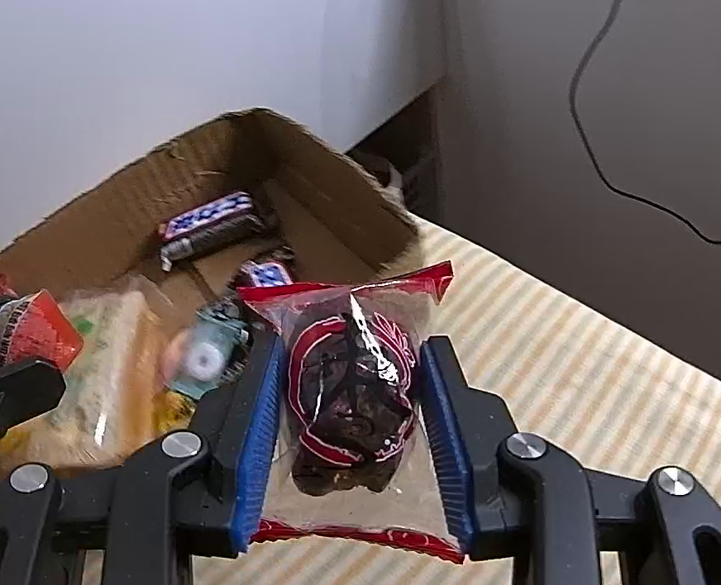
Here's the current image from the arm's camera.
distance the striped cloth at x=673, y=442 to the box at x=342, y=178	208 millimetres
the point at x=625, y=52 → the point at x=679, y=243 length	226 millimetres
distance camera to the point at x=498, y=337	242 millimetres
